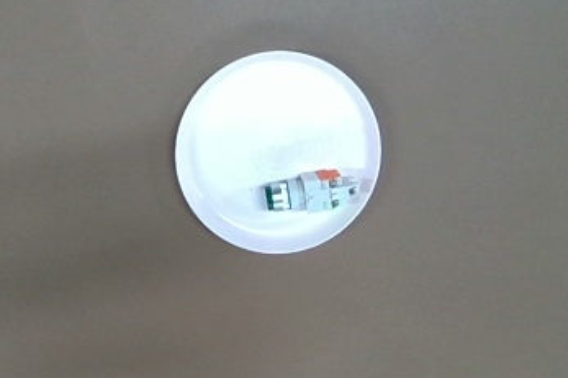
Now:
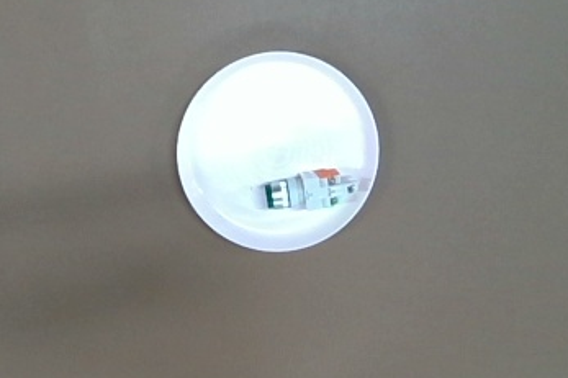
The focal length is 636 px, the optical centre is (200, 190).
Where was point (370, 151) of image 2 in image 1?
[372, 151]
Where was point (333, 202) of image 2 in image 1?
[334, 204]
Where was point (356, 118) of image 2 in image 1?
[357, 118]
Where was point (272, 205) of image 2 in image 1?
[272, 207]
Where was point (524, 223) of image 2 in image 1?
[527, 223]
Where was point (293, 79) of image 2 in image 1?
[294, 78]
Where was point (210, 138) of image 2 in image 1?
[209, 139]
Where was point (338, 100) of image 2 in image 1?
[339, 100]
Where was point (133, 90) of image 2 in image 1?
[130, 91]
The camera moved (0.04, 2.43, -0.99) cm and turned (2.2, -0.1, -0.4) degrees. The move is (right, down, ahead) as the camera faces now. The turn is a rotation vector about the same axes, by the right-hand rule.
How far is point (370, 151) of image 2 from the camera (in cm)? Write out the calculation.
In image 1: (372, 151)
Lens distortion: small
With the camera's turn undone = (372, 151) rotated by (-2.2, 0.1, 0.4) degrees = (373, 177)
Disparity in y = 177 - 151 = 26 px
Pixels from centre = 177 - 190 = -13 px
Depth = (focal length * move down - pixels from centre * move ahead) / disparity = (636 * 2.43 - (-13) * (-0.99)) / 26 = (1545.48 - 12.87) / 26 = 1532.61 / 26 = 58.9 cm
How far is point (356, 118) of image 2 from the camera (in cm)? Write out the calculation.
In image 1: (357, 118)
Lens distortion: small
With the camera's turn undone = (357, 118) rotated by (-2.2, 0.1, 0.4) degrees = (358, 144)
Disparity in y = 144 - 118 = 26 px
Pixels from centre = 144 - 190 = -46 px
Depth = (focal length * move down - pixels from centre * move ahead) / disparity = (636 * 2.43 - (-46) * (-0.99)) / 26 = (1545.48 - 45.54) / 26 = 1499.94 / 26 = 57.7 cm
